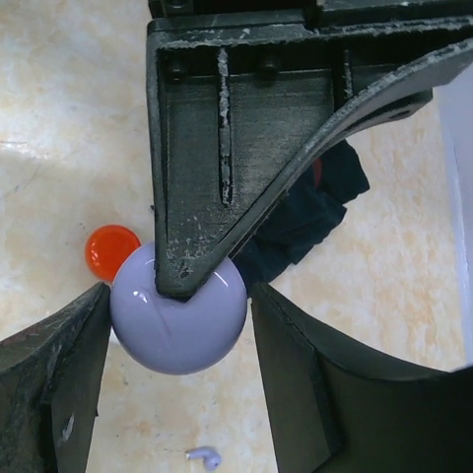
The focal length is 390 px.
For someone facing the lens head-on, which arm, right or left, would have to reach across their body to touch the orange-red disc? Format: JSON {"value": "left"}
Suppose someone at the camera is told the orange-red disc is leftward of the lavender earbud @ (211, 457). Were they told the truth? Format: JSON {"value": "yes"}
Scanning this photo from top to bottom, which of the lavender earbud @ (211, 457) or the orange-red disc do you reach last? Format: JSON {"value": "the lavender earbud"}
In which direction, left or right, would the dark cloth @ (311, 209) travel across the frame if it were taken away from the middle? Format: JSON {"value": "right"}
